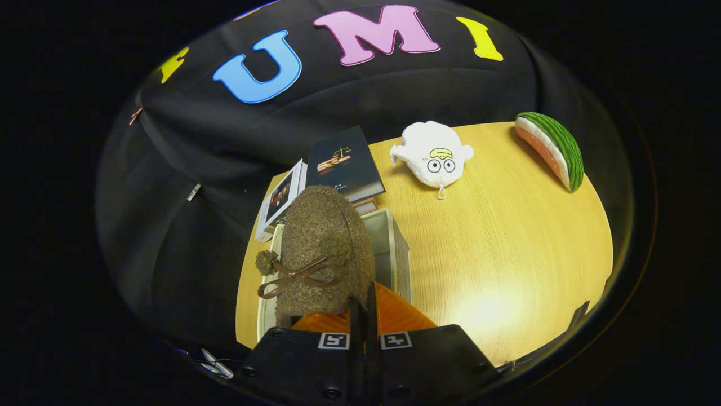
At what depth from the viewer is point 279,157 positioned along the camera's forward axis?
2.412 feet

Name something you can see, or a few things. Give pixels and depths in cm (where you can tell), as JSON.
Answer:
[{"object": "open storage box", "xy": [395, 248], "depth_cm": 19.8}, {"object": "wooden table", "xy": [507, 259], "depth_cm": 26.8}, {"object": "watermelon-slice plush", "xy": [555, 148]}, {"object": "brown fuzzy shoe", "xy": [325, 242], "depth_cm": 12.9}, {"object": "white plush toy", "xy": [434, 155], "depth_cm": 36.2}, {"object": "dark book", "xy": [343, 163], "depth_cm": 40.4}]

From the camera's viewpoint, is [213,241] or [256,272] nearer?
[256,272]

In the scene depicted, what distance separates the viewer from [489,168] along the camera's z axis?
1.313ft

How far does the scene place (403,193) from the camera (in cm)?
45.8

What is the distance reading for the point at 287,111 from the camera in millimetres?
568

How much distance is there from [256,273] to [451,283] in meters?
0.557

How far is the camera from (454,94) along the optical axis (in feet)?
1.708

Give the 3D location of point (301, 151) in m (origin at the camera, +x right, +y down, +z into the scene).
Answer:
(-0.275, -0.292, 0.727)

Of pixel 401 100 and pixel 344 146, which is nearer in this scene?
pixel 344 146

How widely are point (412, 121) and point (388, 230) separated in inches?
24.91

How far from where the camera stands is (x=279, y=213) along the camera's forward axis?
0.428 metres

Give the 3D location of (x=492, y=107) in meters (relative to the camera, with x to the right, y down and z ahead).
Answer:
(0.563, -0.521, 0.546)

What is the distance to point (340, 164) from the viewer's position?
1.338ft

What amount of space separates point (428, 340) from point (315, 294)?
77 millimetres

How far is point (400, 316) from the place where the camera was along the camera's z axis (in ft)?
0.290

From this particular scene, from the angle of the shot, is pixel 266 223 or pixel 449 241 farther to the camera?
pixel 266 223

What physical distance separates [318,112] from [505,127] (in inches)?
27.78
